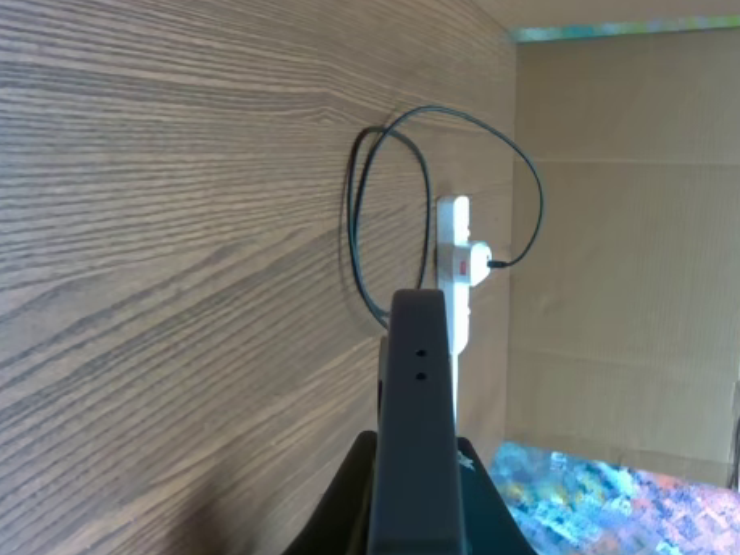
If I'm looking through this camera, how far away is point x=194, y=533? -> Roughly 33.4 cm
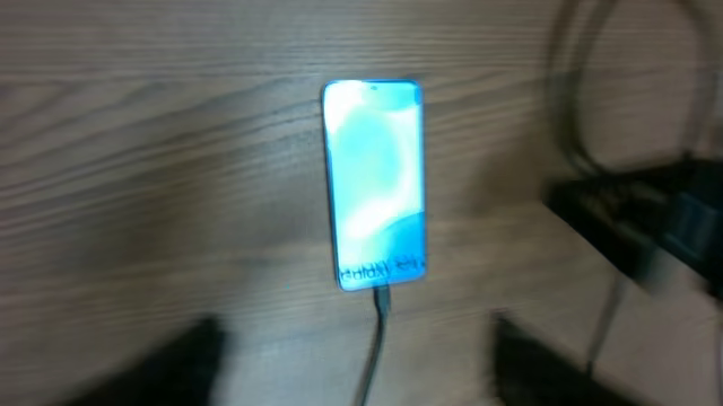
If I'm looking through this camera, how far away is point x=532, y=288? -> Roughly 35.5 cm
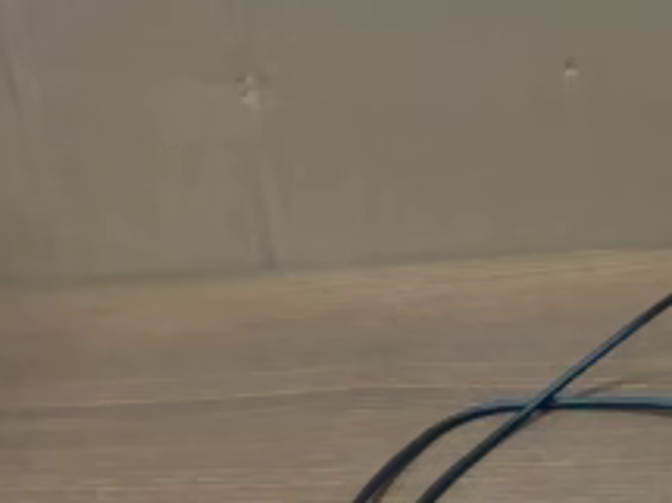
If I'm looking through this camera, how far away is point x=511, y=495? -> Roughly 41.5 cm
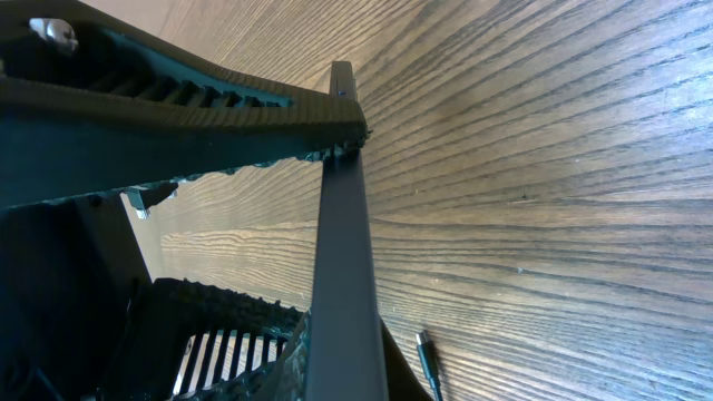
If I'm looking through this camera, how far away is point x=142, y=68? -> Roughly 8.7 cm
